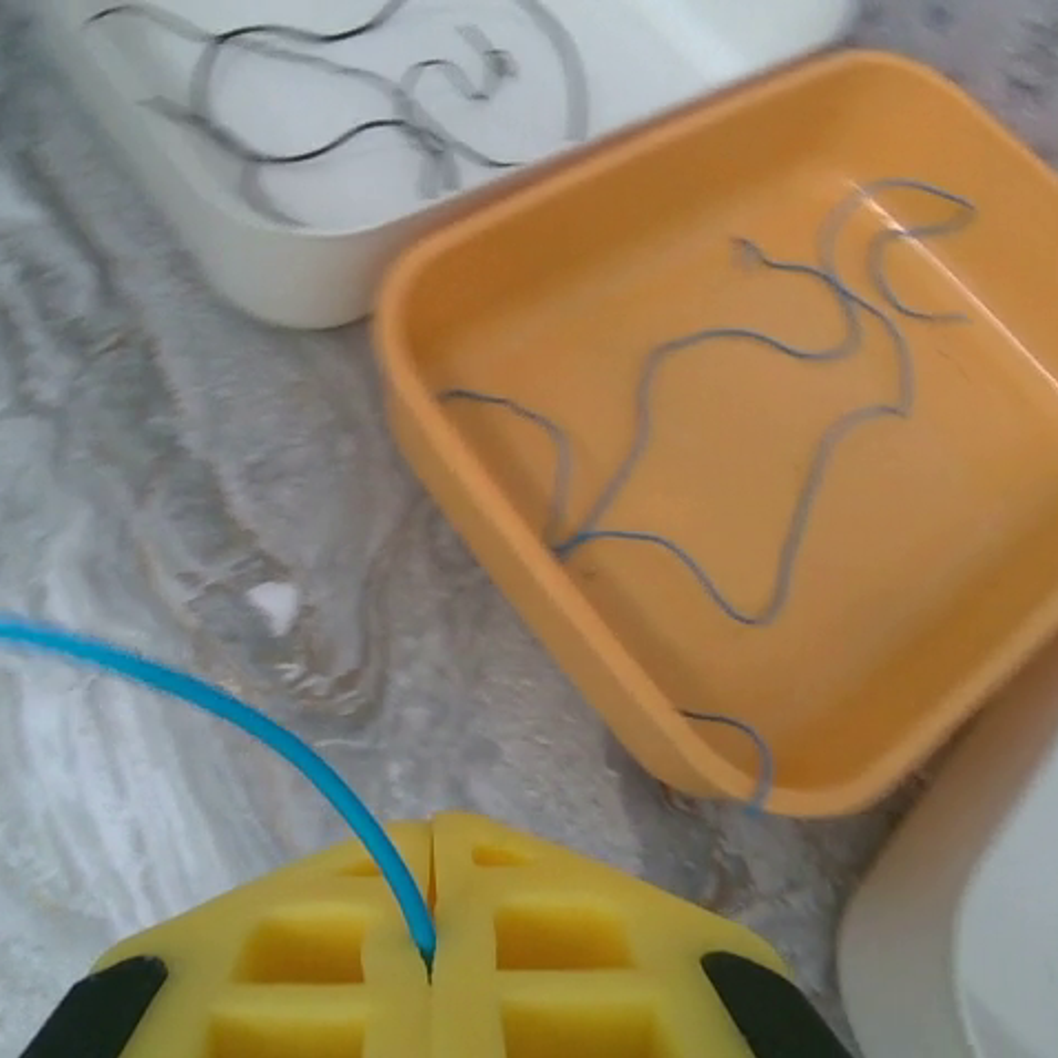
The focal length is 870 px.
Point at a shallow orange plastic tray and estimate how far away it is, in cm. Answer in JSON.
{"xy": [966, 521], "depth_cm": 40.1}
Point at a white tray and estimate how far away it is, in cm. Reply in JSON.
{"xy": [651, 54], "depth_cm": 49.9}
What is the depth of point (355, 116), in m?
0.44
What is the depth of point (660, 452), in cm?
38.7
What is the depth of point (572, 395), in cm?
39.0
